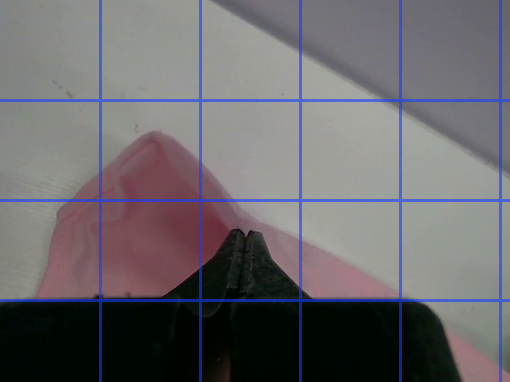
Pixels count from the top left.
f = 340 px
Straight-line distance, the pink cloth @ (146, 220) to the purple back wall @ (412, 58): 26.3 cm.
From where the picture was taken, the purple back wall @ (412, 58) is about 28.8 cm away.
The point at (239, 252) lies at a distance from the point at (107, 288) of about 18.9 cm.
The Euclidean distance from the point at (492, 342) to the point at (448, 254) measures 15.2 cm.
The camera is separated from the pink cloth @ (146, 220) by 26.8 cm.
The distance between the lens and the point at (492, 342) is 43.7 cm.
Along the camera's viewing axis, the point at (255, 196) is 31.1 cm out.
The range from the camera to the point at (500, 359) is 44.2 cm.
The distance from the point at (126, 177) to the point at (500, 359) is 52.7 cm.
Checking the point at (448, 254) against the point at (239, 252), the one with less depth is the point at (239, 252).
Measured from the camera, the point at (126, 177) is 26.2 cm away.
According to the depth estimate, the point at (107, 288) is 25.7 cm from the camera.
